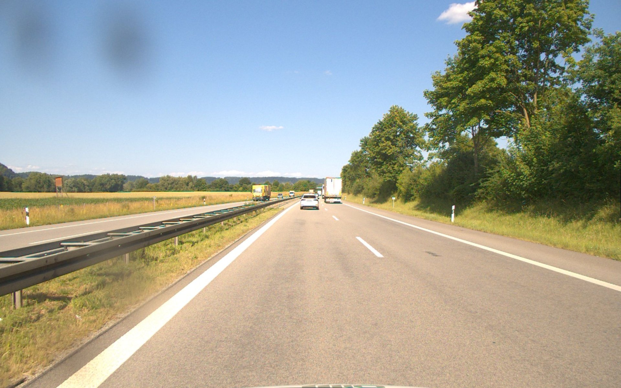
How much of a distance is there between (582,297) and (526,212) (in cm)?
2119

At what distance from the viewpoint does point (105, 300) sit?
687cm

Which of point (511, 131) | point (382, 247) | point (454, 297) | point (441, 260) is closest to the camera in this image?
point (454, 297)

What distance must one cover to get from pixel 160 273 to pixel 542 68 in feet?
95.5

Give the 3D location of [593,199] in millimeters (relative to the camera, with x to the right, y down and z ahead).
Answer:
(12550, 375, 23552)

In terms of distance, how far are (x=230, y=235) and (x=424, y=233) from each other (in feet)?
25.5

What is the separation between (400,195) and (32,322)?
211 ft

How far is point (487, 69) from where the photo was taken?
96.9 ft

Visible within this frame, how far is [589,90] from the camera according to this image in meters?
21.2

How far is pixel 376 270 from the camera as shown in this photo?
10.5 m

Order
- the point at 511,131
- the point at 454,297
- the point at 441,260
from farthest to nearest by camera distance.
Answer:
the point at 511,131 > the point at 441,260 > the point at 454,297

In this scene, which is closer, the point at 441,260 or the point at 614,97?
the point at 441,260

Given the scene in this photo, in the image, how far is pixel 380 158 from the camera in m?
73.4

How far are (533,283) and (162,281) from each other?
21.2 ft

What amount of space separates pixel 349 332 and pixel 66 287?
4365 millimetres

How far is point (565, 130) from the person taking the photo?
84.3 ft

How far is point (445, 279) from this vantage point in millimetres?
9446

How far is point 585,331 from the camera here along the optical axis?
6.01 meters

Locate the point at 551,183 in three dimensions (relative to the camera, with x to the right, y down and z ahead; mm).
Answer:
(12202, -346, 26973)

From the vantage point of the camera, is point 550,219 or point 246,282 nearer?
point 246,282

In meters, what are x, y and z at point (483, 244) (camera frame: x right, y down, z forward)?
(5.30, 1.62, 16.53)

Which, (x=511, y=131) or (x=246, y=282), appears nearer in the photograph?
(x=246, y=282)

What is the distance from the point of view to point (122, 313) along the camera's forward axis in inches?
257
